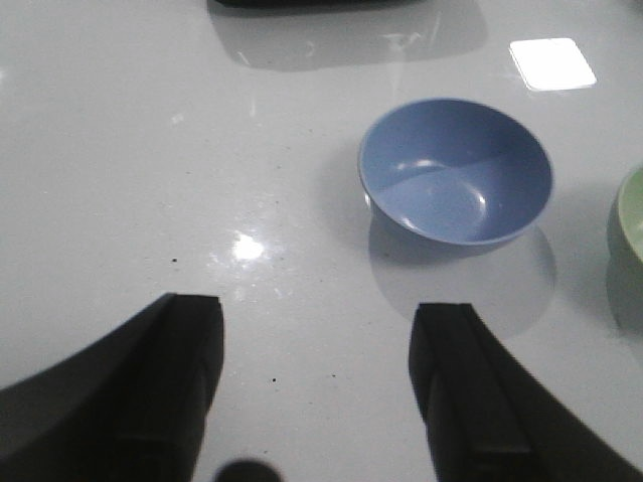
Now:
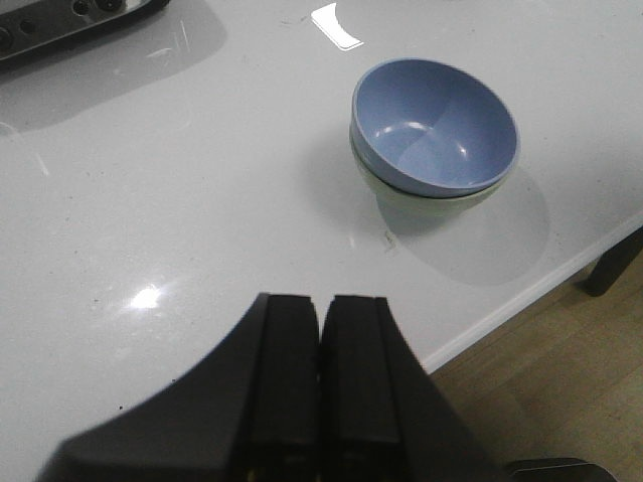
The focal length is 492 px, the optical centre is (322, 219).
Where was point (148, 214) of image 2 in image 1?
[353, 193]
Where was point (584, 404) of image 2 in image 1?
out of view
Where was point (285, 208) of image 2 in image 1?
hidden
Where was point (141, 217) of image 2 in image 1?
[346, 193]
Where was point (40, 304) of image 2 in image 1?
[230, 240]
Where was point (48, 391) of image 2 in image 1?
hidden
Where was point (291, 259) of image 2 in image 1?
[491, 301]
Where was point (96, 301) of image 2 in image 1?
[281, 259]
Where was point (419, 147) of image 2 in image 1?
out of view
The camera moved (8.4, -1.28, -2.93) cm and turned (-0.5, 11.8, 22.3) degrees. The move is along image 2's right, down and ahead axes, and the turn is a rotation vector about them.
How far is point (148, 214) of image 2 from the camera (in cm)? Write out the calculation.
Match in image 1: (353, 193)
Lens distortion: small
With the camera's turn undone = (353, 193) rotated by (0.5, -11.8, -22.3) degrees = (240, 198)
Shift in x = 240 − 148 = 92 px
Pixels from centre = 240 − 322 = -82 px
Depth = (focal length × move right − pixels from centre × move ahead) ÷ shift = (492 × 8.4 − (-82) × (-2.93)) ÷ 92 = (4132.8 − 240.26) ÷ 92 = 3892.54 ÷ 92 = 42.3 cm
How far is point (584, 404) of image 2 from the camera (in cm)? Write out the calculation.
Match in image 1: out of view, so can't triangulate
Estimated depth ≈ 104.6 cm
